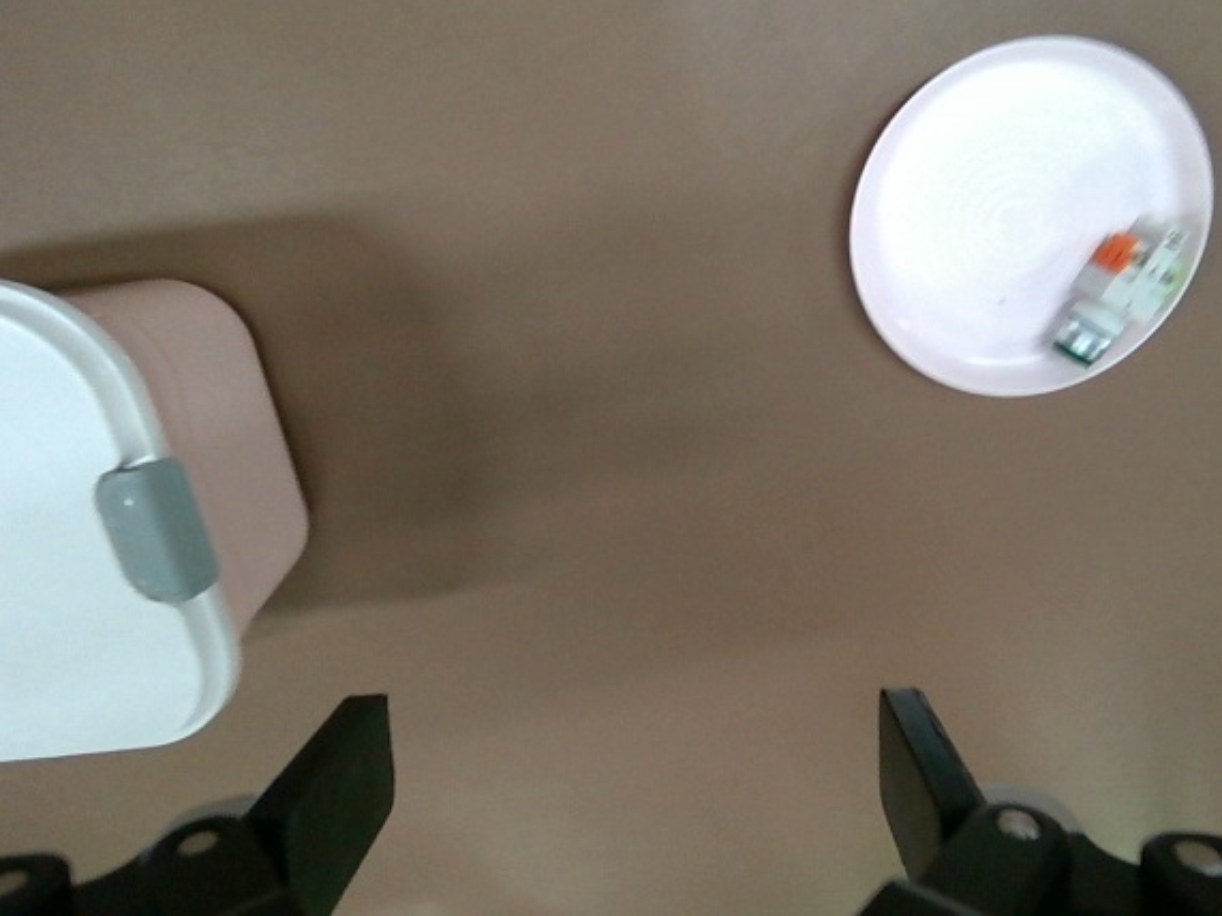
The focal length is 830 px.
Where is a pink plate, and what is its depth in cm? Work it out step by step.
Pixel: (1004, 170)
Edge pixels: (900, 358), (1158, 76)
Size in the image = sqrt((1158 - 900)**2 + (358 - 76)**2) = 382 px
Physical size ~ 18.8 cm
Depth = focal length * physical size / size in the image = 830 * 18.8 / 382 = 40.8 cm
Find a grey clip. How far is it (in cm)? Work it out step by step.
Pixel: (155, 531)
Edge pixels: (131, 465), (184, 602)
Size in the image = sqrt((184 - 131)**2 + (602 - 465)**2) = 147 px
Physical size ~ 6.7 cm
Depth = focal length * physical size / size in the image = 830 * 6.7 / 147 = 37.8 cm
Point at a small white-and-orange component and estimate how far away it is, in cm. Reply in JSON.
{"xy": [1118, 287], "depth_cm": 42.2}
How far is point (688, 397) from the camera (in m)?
0.492
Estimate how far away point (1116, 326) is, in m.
0.433
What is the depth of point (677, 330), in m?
0.479
